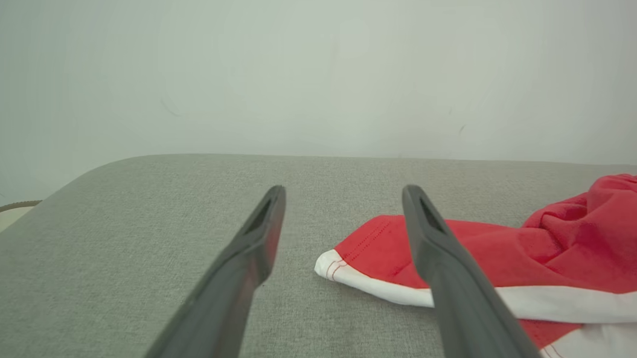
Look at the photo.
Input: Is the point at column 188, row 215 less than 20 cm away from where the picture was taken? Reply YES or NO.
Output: NO
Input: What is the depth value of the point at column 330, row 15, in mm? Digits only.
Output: 475
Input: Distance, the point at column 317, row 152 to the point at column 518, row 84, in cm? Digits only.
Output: 40.2
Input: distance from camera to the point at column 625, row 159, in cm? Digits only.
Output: 57.6
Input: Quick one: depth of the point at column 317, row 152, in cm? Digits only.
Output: 59.5
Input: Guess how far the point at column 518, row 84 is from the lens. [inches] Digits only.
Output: 20.2
